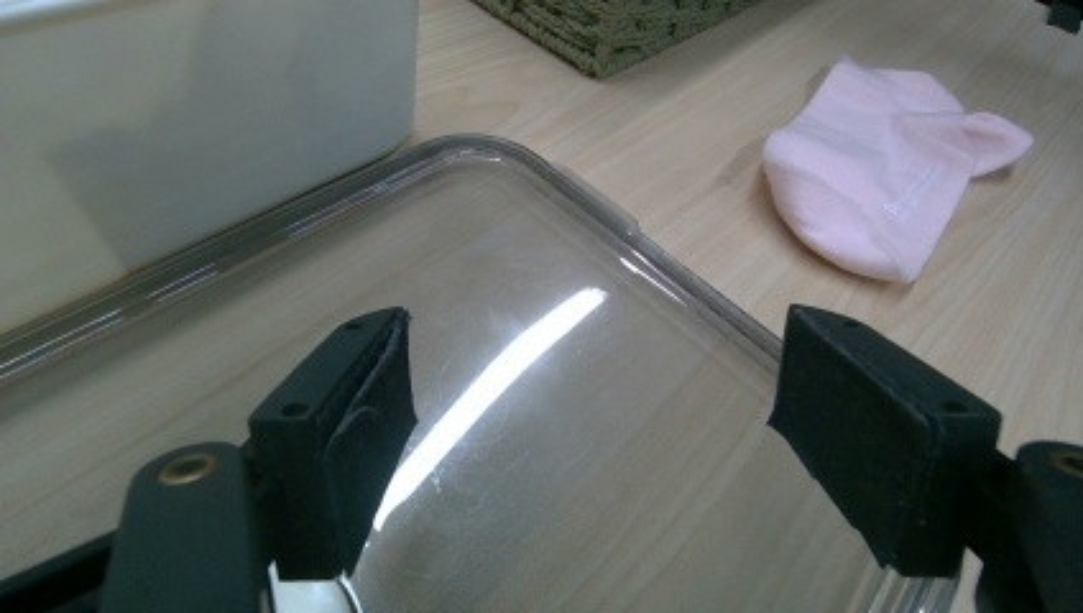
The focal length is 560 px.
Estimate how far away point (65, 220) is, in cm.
13.1
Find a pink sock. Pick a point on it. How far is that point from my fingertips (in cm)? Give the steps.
Where the fingertips would meet: at (589, 343), depth ≈ 11.4 cm
Pink sock: at (874, 159), depth ≈ 25.3 cm
Ahead = object depth − fingertip depth = 25.3 − 11.4 = 13.9 cm
Right of the fingertips ≈ 14.3 cm
Down from the fingertips ≈ -7.5 cm
Total distance = √(ahead² + right² + down²) = √(13.9² + 14.3² + (-7.5)²) = 21.3 cm
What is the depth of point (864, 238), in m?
0.200
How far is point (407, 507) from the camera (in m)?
0.134
